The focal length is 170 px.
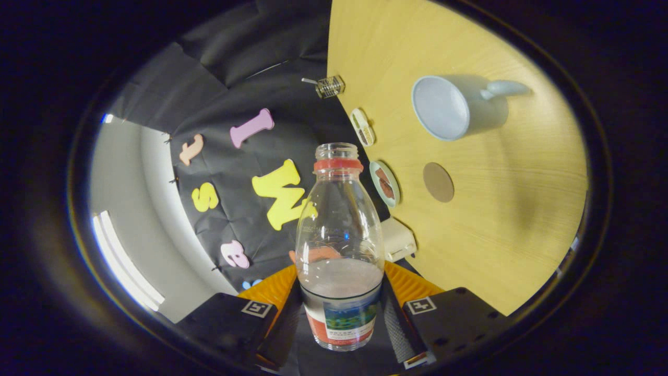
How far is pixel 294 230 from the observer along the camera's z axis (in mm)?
910

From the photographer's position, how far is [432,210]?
0.381 metres

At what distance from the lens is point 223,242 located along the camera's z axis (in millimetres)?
955

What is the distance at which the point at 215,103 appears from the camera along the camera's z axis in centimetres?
77.0

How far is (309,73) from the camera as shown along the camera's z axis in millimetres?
743

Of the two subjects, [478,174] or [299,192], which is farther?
[299,192]

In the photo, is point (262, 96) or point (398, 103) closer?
point (398, 103)

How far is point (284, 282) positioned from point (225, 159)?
3.439 ft

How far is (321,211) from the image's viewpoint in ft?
0.317

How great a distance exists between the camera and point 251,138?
2.713 ft

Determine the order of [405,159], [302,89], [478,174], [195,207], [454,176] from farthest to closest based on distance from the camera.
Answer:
[195,207], [302,89], [405,159], [454,176], [478,174]

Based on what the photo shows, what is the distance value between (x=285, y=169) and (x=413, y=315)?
882mm

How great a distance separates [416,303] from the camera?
0.206ft

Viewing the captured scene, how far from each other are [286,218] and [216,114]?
928mm

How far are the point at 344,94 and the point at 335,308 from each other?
0.691m

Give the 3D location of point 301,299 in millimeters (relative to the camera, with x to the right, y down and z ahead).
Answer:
(-28, 89, 102)

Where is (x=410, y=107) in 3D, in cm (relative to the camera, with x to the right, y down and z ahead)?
(13.6, -18.9, 26.2)

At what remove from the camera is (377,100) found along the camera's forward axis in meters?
0.365

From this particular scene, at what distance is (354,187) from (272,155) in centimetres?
85.6

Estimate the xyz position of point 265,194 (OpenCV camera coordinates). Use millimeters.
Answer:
(-405, -5, 881)

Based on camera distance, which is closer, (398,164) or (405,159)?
(405,159)

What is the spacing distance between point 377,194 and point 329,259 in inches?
29.97

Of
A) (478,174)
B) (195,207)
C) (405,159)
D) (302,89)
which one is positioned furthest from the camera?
(195,207)
